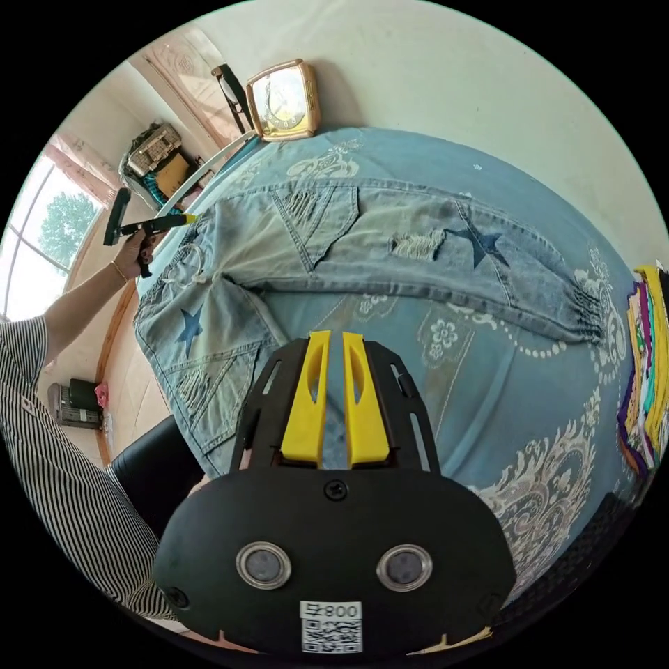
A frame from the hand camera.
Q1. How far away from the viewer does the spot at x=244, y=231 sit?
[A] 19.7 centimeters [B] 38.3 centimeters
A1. [B]

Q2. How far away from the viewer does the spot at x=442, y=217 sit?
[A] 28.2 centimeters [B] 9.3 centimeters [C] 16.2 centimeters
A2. [A]

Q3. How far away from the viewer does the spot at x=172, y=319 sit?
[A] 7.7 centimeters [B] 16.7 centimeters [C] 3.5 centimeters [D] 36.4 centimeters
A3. [D]

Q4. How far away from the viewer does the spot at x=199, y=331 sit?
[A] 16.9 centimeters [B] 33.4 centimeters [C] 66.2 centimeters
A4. [B]

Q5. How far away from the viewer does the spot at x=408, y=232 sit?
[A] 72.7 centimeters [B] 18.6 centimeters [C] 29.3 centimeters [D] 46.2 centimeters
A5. [C]

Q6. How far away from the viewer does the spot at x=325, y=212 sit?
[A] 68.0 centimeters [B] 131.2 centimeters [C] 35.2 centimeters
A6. [C]

